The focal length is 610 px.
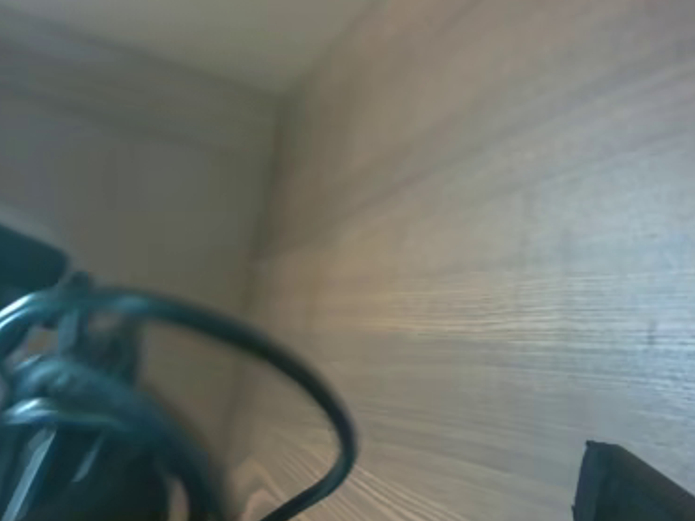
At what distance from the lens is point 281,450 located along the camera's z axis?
0.716 meters

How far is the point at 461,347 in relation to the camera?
0.440 m

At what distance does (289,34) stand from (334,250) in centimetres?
31.4

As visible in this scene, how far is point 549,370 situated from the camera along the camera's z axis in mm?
356

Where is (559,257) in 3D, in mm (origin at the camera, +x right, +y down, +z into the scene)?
(130, -2, 366)

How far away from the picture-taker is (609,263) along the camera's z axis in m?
0.328

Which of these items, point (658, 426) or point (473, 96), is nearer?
point (658, 426)

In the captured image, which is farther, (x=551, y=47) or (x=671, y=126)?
(x=551, y=47)

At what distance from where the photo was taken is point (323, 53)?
831 millimetres

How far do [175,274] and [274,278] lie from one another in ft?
0.517

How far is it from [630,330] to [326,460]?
0.378m

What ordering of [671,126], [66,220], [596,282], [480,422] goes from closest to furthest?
[671,126] < [596,282] < [480,422] < [66,220]

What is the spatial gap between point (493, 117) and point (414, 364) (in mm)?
204

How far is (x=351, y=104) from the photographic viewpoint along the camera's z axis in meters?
0.717

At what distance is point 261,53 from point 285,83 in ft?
0.272

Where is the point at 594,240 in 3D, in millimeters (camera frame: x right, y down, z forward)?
(143, -11, 341)

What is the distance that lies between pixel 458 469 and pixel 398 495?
8.4 centimetres

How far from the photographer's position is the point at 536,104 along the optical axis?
0.410 metres

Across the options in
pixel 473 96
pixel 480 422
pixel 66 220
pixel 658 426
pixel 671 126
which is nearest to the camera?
pixel 658 426

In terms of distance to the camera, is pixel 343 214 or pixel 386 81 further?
pixel 343 214

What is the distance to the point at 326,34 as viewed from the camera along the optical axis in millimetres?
784

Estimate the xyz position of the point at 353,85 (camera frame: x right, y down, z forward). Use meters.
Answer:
(0.008, -0.211, 0.726)

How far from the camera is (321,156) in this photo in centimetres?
77.7
